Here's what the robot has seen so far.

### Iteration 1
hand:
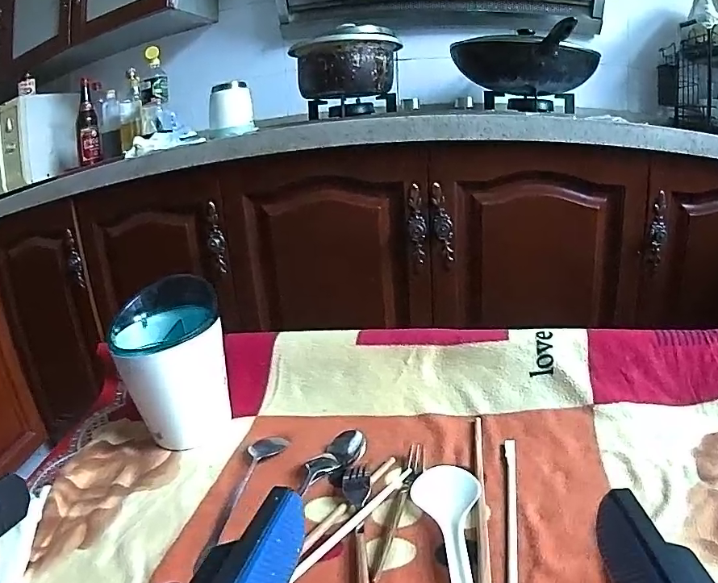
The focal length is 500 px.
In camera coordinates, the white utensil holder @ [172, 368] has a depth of 43.3 centimetres.

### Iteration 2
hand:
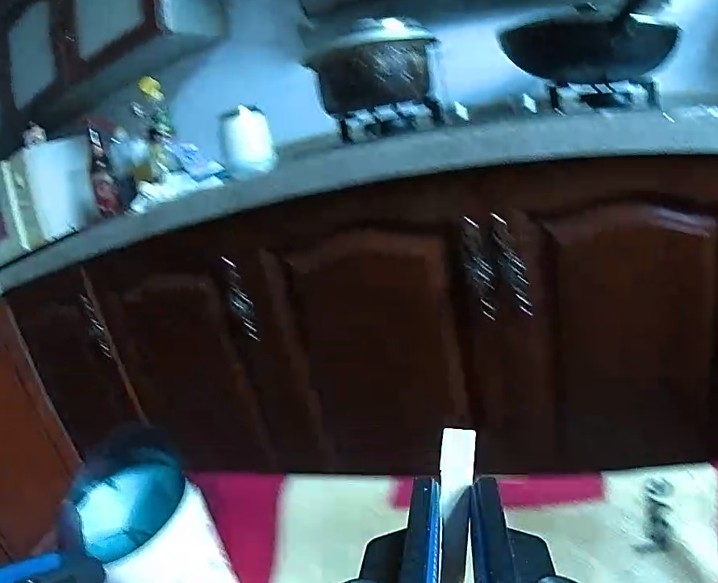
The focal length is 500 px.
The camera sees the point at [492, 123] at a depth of 63.9 centimetres.
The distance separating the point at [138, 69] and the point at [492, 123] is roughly 112.1 centimetres.
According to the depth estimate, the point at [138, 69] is 125.6 centimetres from the camera.

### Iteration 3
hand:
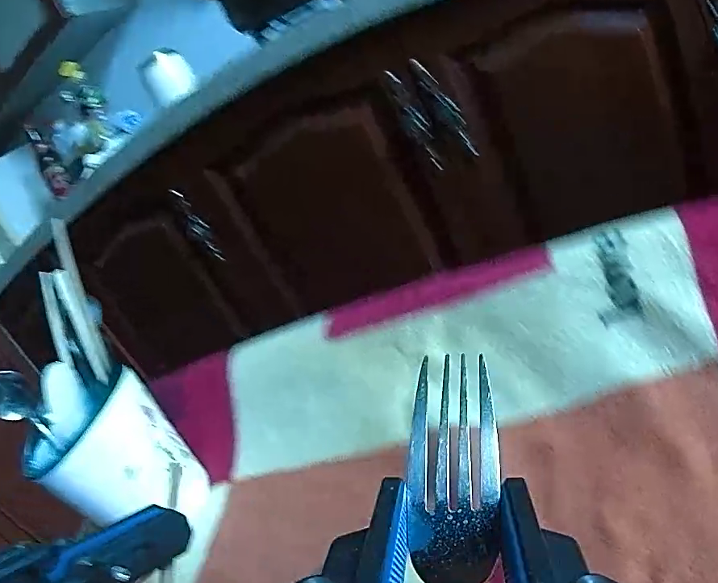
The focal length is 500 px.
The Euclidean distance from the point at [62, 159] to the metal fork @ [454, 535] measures 142.7 centimetres.
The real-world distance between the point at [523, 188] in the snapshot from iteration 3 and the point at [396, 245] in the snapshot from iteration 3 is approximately 21.4 centimetres.
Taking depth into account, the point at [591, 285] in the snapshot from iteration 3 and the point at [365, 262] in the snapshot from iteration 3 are 55.2 centimetres apart.
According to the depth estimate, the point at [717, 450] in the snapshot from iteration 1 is 35.3 centimetres from the camera.
